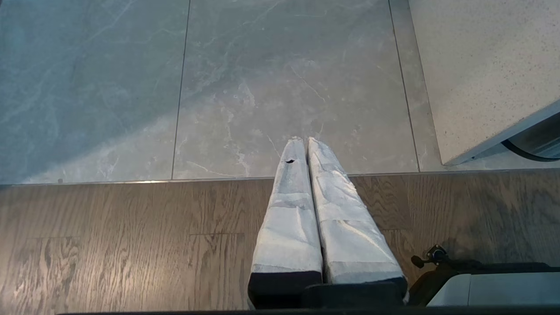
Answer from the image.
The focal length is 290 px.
Query: For this image, determine the depth of pixel <531, 250>. Tell me briefly.
Result: Roughly 0.64 m from the viewpoint.
Query: How far into the scene is pixel <358, 118>, counting from the camera? Tell me briefly.
Result: 0.75 m, roughly.
Query: Give the depth of pixel <90, 294> relative to the camera. Answer in a sentence.
Result: It's roughly 0.62 m from the lens.
Query: Tell me if pixel <524, 62> is beyond 0.7 m from the camera.
Result: No
Query: How far is pixel <25, 294> to pixel <83, 68>? Tell me briefly.
Result: Around 0.59 m, point to point.
